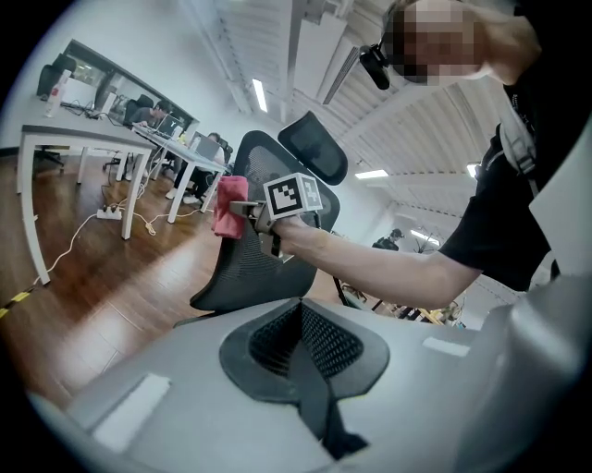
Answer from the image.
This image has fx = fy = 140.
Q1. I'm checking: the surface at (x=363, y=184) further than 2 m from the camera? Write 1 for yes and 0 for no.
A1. 1

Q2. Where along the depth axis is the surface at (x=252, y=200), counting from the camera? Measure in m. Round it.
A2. The camera is 0.3 m from the surface at (x=252, y=200).

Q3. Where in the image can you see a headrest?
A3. (x=312, y=149)

